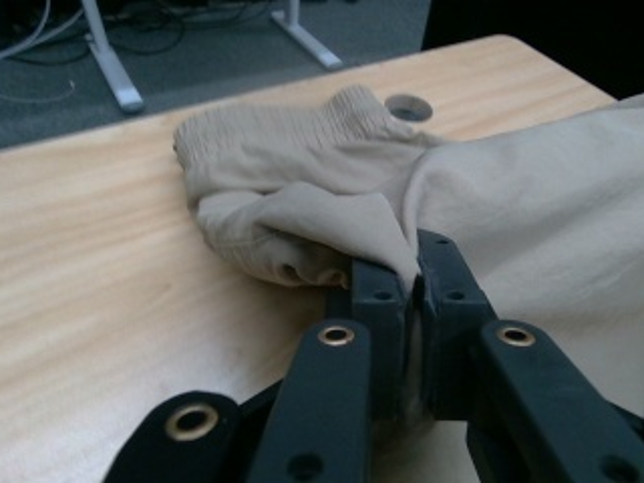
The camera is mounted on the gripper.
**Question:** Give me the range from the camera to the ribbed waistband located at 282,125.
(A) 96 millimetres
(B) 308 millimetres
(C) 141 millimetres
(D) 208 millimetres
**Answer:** B

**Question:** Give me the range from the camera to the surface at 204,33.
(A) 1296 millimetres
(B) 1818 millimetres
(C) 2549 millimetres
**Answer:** B

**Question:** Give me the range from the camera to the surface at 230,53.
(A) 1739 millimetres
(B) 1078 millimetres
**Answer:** A

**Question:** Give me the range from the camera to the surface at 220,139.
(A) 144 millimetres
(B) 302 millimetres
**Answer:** B

